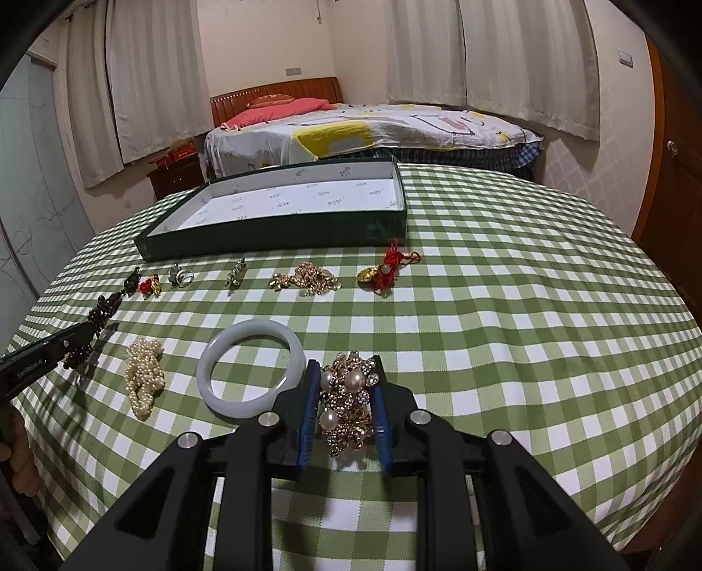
[request] Depth of the point at 530,475 from the viewer (centimeters)?
[reply] 4
[request] Along the camera's optical axis, how much farther is the point at 354,75 than the point at 137,262 (centimeters)?
[reply] 172
[request] Find the distance between the point at 304,180 and the point at 387,356. [centimeters]
[reply] 35
